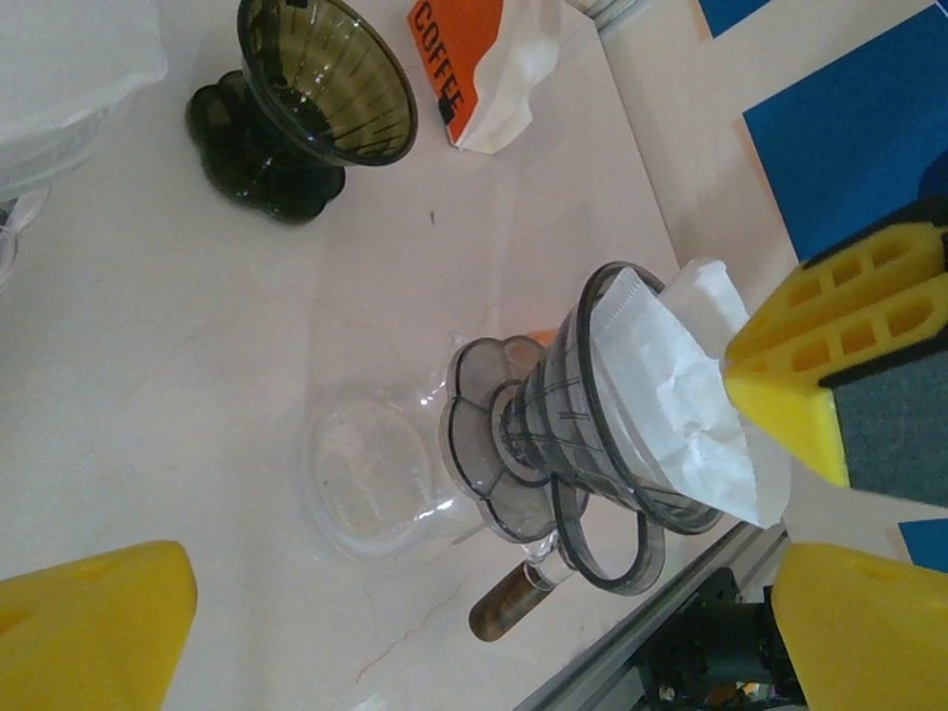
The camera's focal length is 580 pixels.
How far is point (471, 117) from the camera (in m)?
0.473
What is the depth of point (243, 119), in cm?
31.8
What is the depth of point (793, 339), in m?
0.158
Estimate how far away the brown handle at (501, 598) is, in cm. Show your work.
Real span ≈ 2.0 cm
Edges: (492, 588), (520, 618)
Span in pixels = sqrt((520 - 492)^2 + (618 - 588)^2) = 41 px
Depth = focal length * real span / span in pixels = 580 * 2.0 / 41 = 28.3 cm
